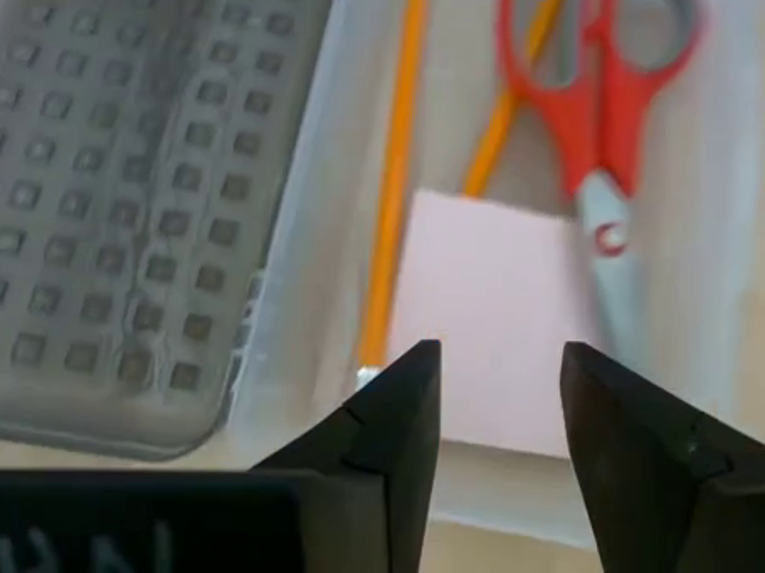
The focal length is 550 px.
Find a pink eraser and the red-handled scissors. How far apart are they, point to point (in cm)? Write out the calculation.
Pink eraser: at (483, 325), depth ≈ 16.7 cm
Red-handled scissors: at (601, 86), depth ≈ 18.5 cm
Gap across the image ≈ 9.0 cm
Depth gap = 18.5 - 16.7 = 1.8 cm
Total distance = √(gap across the image² + depth gap²) = √(9.0² + 1.8²) = 9.2 cm
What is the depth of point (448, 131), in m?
0.196
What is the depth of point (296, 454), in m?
0.062
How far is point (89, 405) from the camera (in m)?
0.178
